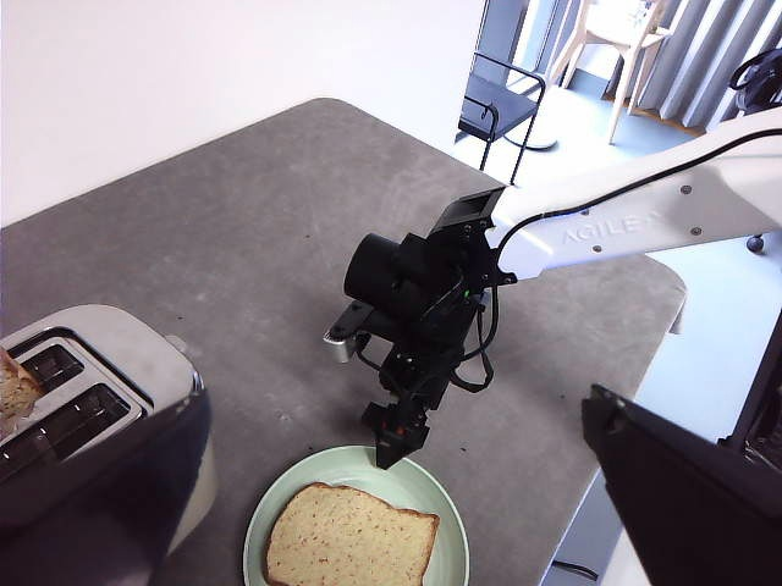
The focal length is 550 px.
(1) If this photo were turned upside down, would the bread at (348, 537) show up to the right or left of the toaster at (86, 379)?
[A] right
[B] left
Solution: B
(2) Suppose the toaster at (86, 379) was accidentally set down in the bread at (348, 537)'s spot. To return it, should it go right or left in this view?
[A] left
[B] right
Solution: A
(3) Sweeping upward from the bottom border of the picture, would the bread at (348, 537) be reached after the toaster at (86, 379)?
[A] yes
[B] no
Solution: B
